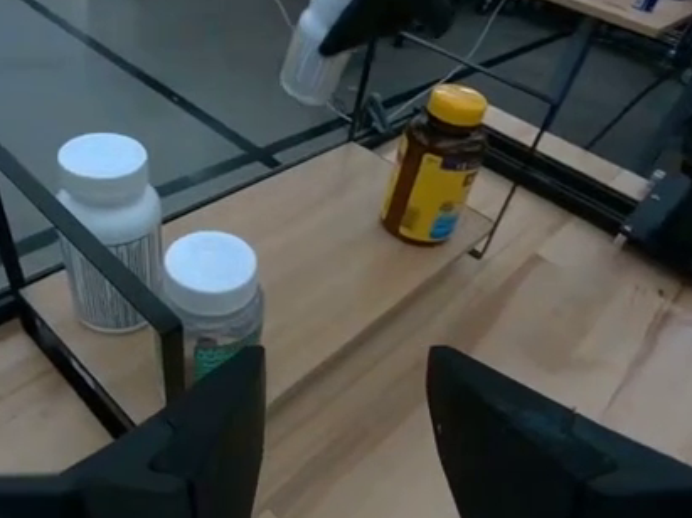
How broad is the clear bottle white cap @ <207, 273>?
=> 1.9 in
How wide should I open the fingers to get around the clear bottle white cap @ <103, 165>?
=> 1.9 in
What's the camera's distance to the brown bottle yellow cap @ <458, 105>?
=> 17.2 in
